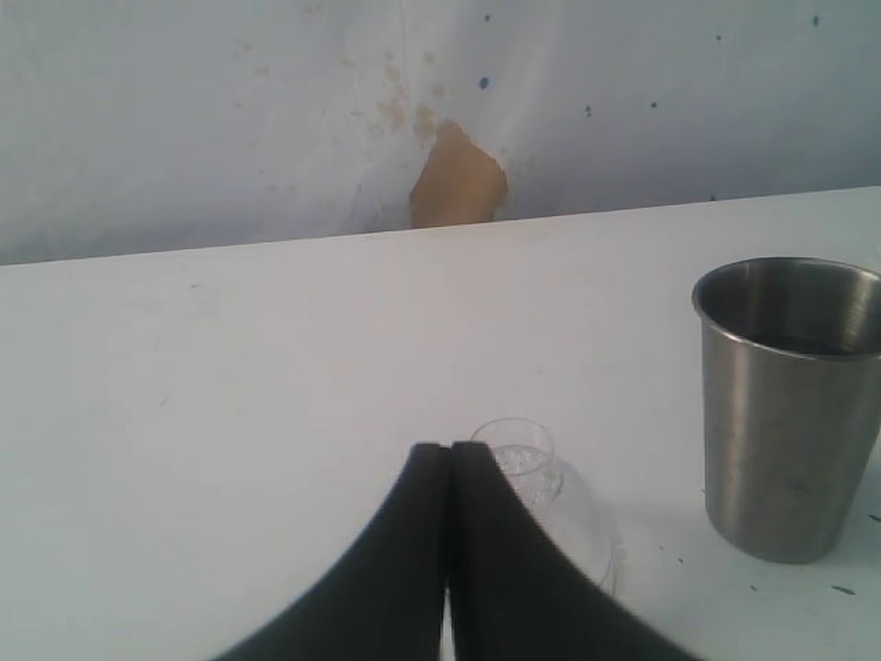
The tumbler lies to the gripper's right.
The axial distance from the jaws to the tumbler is 14.1 cm.
